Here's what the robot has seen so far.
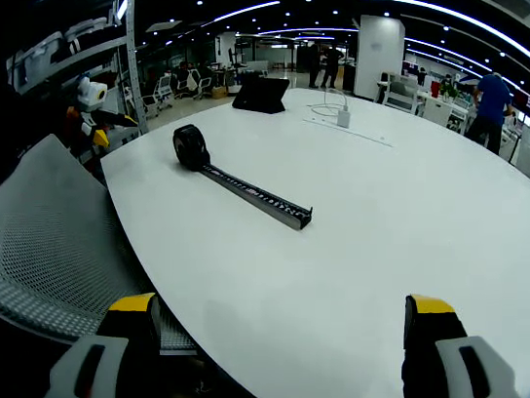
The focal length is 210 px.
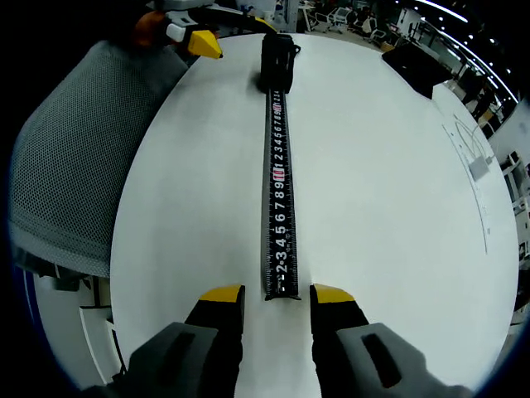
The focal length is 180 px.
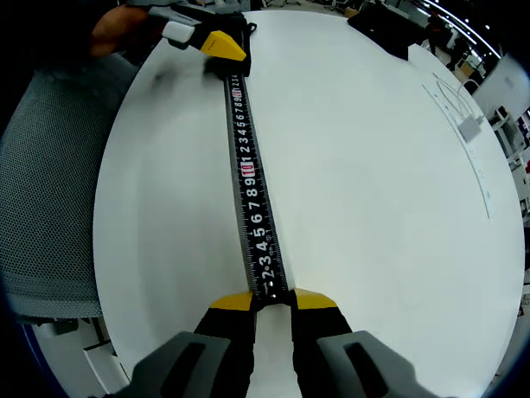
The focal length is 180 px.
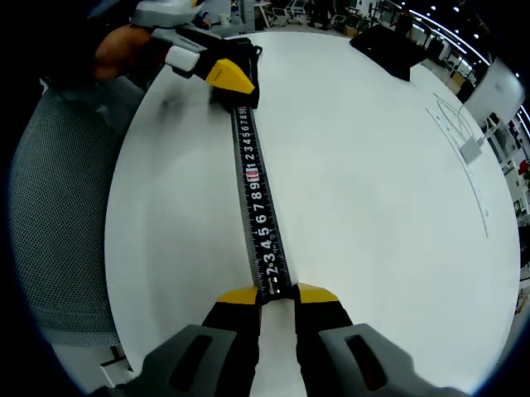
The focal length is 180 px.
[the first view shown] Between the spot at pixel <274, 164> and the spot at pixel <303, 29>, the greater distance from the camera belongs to the spot at pixel <303, 29>.
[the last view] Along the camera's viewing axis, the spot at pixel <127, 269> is 0.12 meters out.
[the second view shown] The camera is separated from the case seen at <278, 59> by 0.17 meters.
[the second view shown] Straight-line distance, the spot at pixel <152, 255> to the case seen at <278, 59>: 0.27 meters.
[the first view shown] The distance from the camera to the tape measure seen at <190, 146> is 0.37 meters.
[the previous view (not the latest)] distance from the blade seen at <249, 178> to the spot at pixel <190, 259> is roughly 0.08 meters
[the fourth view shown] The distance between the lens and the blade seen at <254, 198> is 0.14 meters.
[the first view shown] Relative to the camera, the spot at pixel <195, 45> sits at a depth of 4.91 meters.
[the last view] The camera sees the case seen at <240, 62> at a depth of 0.13 meters.
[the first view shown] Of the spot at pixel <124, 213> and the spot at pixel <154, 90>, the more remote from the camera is the spot at pixel <154, 90>.
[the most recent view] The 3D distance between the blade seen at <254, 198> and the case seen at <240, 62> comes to 0.14 meters.
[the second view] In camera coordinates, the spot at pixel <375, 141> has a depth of 0.19 meters.
